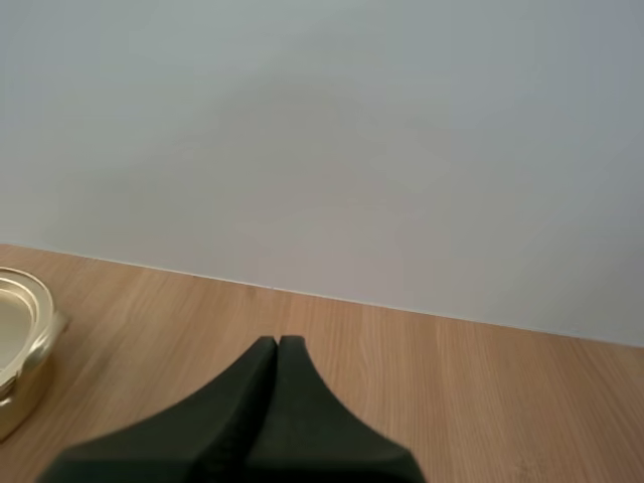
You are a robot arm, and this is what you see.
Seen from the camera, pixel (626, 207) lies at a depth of 34.6 centimetres.
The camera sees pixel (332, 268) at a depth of 43.2 centimetres.
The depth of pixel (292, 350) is 10.7 centimetres.
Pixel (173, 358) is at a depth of 37.3 centimetres.
